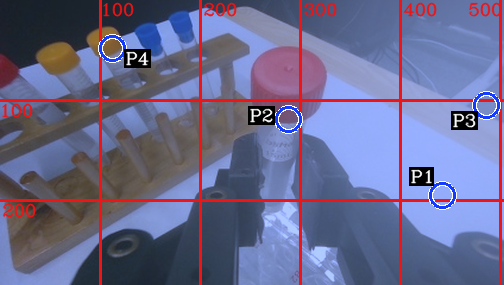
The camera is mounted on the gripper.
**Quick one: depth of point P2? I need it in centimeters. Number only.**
6.3

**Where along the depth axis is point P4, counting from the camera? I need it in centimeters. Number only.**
17.6

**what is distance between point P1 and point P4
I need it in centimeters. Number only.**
28.9

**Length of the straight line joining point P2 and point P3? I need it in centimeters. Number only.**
160.3

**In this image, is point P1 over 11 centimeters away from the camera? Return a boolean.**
true

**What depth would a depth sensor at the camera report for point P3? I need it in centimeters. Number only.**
121.4

